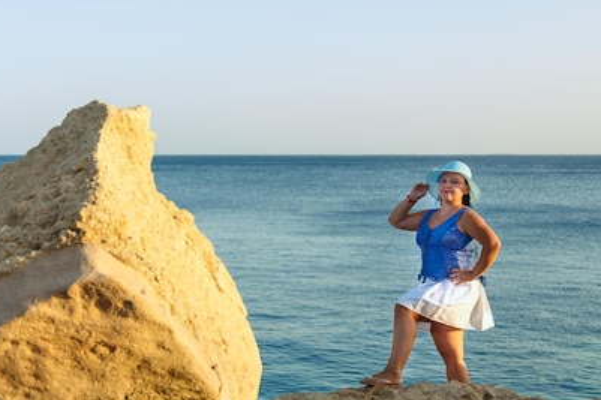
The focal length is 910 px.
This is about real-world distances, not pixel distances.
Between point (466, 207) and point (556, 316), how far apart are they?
914 centimetres

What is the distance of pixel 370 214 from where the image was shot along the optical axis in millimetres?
35736

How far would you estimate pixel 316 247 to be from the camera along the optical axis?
74.0 ft

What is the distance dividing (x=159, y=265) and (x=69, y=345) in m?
0.83

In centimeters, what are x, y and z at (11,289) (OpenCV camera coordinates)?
(-157, 49, 490)

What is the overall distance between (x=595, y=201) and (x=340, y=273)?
33583 mm

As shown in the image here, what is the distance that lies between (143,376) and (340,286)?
10987 millimetres

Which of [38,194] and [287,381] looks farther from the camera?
[287,381]

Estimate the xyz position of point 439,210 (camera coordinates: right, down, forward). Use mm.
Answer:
(837, 63, 5474)

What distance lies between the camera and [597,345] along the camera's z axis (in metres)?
12.0

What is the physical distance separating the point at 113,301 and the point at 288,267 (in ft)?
44.5

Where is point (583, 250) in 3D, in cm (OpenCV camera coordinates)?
(731, 132, 2362)

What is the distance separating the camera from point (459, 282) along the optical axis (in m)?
5.23

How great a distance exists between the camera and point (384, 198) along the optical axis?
50.0m

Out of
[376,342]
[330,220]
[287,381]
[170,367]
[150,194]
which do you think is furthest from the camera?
[330,220]

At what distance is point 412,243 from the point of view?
2286 cm

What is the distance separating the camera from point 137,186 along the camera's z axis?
19.3 feet

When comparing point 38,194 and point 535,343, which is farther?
point 535,343

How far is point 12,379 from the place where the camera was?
4.83 m

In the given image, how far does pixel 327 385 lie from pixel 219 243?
14084mm

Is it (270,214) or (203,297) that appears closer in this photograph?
(203,297)

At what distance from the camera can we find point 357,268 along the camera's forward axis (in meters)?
18.4

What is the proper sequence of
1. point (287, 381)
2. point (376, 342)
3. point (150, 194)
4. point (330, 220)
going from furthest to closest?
point (330, 220) > point (376, 342) > point (287, 381) > point (150, 194)
